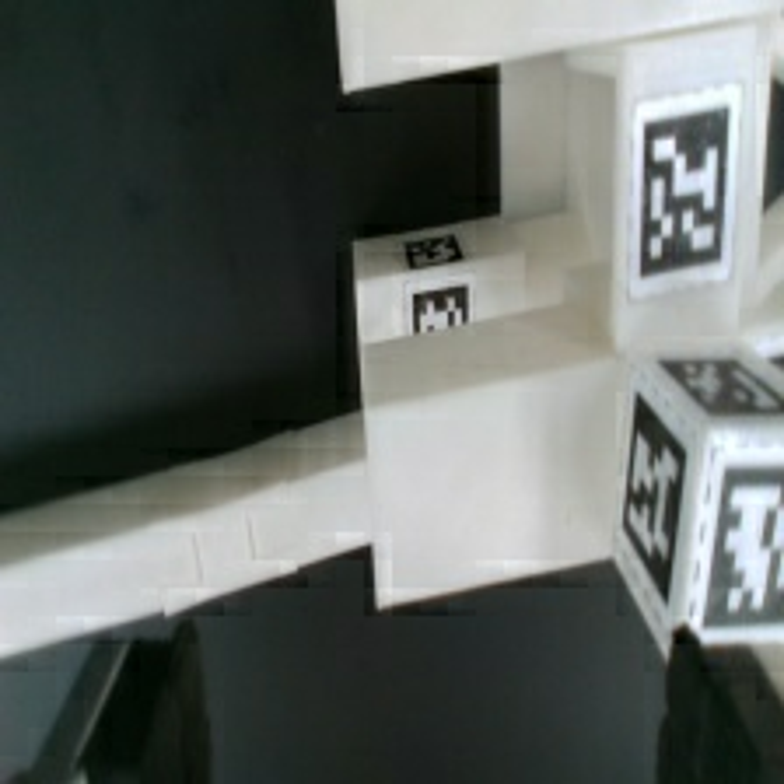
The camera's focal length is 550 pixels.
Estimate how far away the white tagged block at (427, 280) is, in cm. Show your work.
True size ≈ 6.1 cm
Opposite edges: (359, 293), (524, 264)
Size in the image = √((524 − 359)² + (293 − 264)²) = 168 px
Depth = focal length × true size ÷ size in the image = 550 × 6.1 ÷ 168 = 20.0 cm
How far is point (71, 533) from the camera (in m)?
0.209
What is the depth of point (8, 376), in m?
0.219
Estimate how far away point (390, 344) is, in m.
0.155
